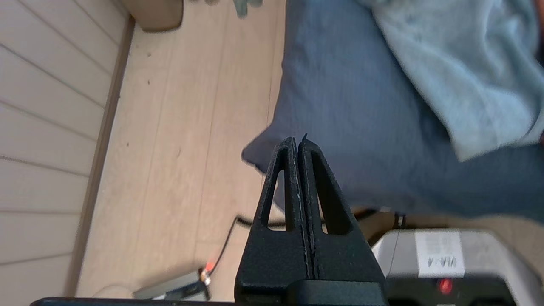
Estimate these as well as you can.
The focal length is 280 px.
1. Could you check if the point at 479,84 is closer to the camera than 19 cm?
No
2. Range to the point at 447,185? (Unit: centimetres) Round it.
41 cm
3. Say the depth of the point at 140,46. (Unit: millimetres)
1286 mm
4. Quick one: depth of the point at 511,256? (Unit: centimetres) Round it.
64 cm
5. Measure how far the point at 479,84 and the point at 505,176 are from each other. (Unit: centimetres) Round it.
15 cm
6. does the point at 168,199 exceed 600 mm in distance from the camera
Yes
